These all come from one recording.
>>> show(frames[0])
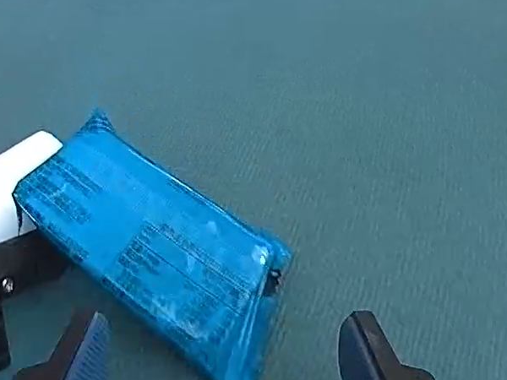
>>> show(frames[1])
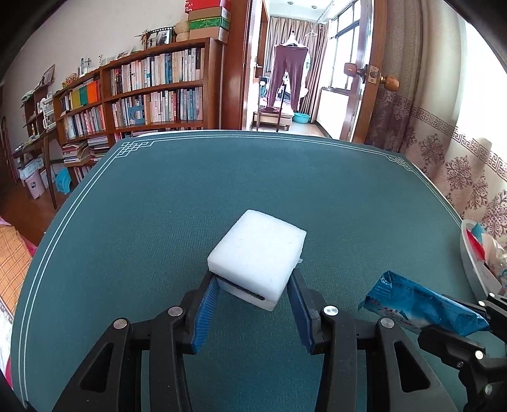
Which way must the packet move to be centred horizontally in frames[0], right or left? right
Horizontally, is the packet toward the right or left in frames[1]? right
